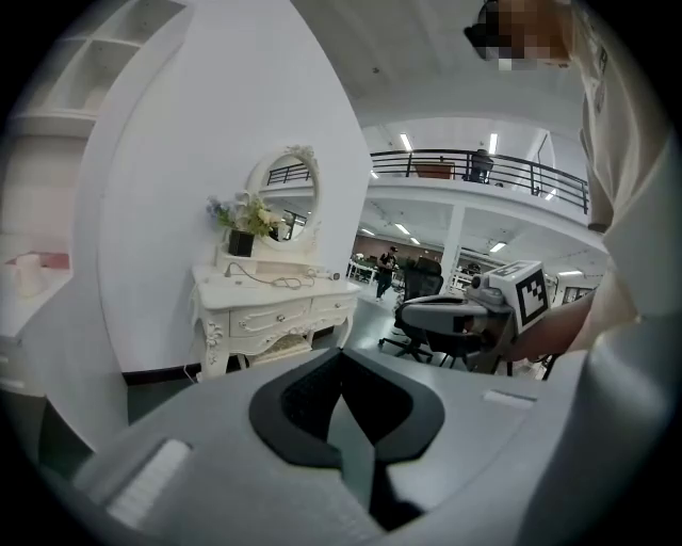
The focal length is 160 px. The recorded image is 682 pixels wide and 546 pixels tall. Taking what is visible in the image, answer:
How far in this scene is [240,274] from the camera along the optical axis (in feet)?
2.44

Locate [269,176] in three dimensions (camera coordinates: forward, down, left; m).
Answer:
(0.837, -0.570, 0.441)

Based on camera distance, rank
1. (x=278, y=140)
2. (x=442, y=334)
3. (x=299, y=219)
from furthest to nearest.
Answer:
(x=299, y=219)
(x=278, y=140)
(x=442, y=334)

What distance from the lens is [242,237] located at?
2.300 ft

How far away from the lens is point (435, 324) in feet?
0.57

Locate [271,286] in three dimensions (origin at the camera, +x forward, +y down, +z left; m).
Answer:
(0.707, 0.071, 0.330)

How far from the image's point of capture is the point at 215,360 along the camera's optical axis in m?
0.46

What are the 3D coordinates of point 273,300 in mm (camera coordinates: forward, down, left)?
(596, 114, 271)

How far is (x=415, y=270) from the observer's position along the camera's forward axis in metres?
1.82

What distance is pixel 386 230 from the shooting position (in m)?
5.11

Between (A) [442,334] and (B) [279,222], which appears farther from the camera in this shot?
(B) [279,222]

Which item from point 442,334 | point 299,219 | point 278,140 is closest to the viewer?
point 442,334

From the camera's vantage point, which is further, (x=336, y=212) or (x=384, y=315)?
(x=384, y=315)

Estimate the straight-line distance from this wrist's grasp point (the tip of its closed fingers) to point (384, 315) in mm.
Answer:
3314

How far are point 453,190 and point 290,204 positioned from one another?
325.3 centimetres

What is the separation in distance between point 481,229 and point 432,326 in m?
4.78

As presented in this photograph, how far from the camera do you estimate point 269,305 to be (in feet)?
1.94

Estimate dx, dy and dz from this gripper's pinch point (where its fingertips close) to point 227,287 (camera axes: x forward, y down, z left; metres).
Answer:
(0.439, 0.010, 0.457)

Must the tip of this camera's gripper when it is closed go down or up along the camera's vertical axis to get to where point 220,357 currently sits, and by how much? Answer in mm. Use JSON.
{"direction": "down", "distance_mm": 273}

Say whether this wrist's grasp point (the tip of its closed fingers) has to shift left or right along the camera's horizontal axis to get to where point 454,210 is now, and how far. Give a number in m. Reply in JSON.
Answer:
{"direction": "right", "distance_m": 2.149}

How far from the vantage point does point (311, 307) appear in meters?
0.84

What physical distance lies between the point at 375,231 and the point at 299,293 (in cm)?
481.7

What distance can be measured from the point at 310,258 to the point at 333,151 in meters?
0.92

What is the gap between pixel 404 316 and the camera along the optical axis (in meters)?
0.19

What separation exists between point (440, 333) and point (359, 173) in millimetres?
1741

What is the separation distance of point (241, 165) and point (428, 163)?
4.20m

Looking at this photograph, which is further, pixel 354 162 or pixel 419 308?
pixel 354 162
